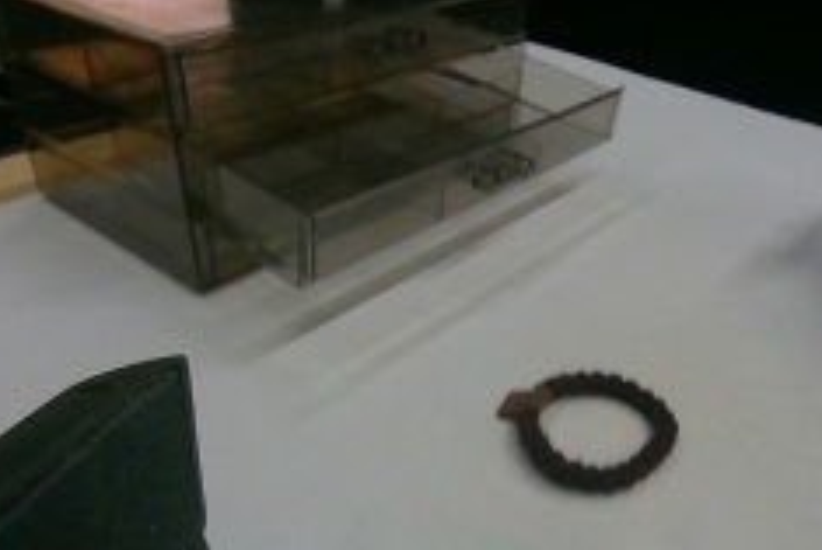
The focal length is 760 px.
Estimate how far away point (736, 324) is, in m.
0.36
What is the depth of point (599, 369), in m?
0.32
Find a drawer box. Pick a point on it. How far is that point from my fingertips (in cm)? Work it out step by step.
Where the fingertips would meet: at (565, 408), depth: about 11.4 cm
Drawer box: at (285, 99), depth: about 32.4 cm
Forward = object depth - fingertip depth = 32.4 - 11.4 = 21.0 cm
Right of the fingertips: about -10.2 cm
Down from the fingertips: about -11.8 cm
Total distance = sqrt(forward^2 + right^2 + down^2) = sqrt(21.0^2 + (-10.2)^2 + (-11.8)^2) = 26.2 cm
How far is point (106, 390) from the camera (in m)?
0.08
